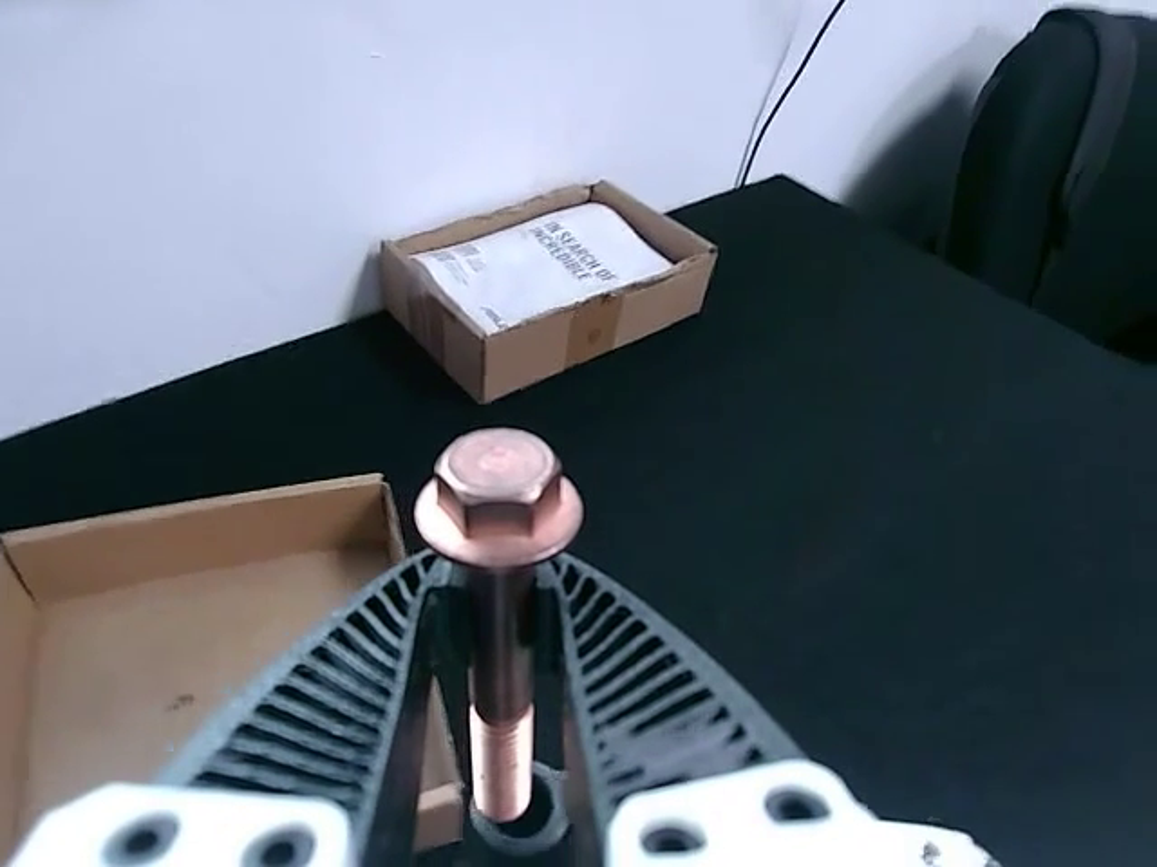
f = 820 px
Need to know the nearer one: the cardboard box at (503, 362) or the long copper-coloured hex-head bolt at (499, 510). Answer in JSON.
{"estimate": "long copper-coloured hex-head bolt"}

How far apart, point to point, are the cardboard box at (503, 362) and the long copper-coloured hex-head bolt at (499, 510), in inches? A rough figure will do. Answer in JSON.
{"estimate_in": 14}

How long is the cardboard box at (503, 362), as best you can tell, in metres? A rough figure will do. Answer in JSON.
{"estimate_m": 0.20}

